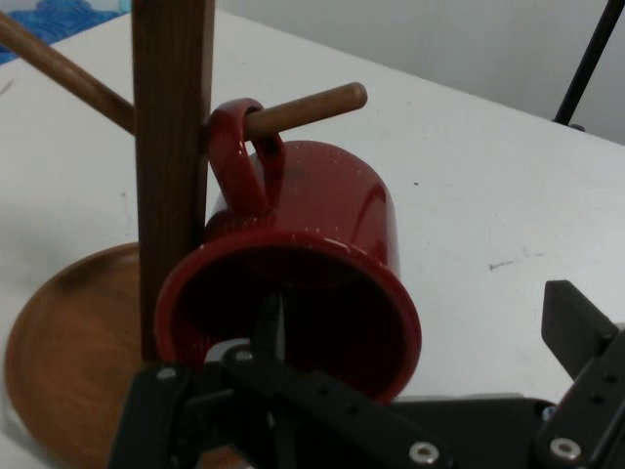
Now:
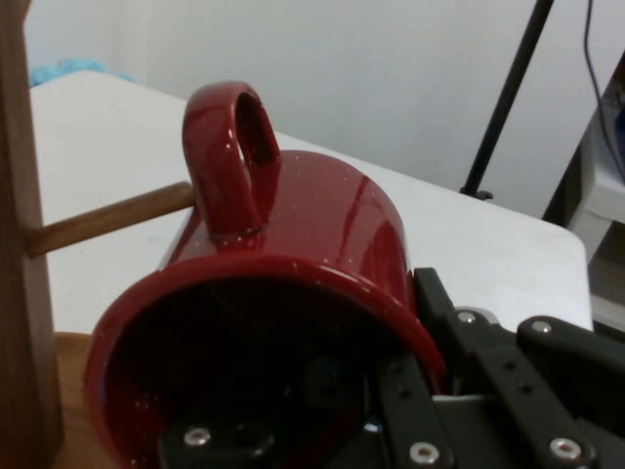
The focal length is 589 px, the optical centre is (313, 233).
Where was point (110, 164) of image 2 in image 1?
hidden
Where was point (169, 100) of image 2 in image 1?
[253, 27]
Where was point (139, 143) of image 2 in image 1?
[229, 69]
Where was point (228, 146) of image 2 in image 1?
moved
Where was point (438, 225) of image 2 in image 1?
[531, 155]
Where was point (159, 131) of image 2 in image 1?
[247, 58]
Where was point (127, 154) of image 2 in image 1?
[219, 81]
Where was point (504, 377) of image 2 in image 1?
on the gripper
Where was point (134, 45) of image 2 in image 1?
out of view
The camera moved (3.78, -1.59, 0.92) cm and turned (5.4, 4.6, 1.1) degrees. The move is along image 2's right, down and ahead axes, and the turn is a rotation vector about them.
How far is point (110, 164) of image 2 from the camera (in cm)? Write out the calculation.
In image 1: hidden, so can't triangulate
Depth by eye ≈ 54.1 cm
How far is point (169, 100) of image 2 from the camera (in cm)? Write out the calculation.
In image 1: (253, 27)
Lens distortion: small
Corrected for the turn = (253, 27) rotated by (-5.4, -4.6, -1.1) degrees = (204, 87)
Disparity in x = 204 - 169 = 35 px
Pixels from centre = 204 - 313 = -109 px
Depth = (focal length × move right - pixels from centre × move ahead) / disparity = (589 × 3.78 - (-109) × 0.92) / 35 = (2226.42 - (-100.28)) / 35 = 2326.7 / 35 = 66.5 cm
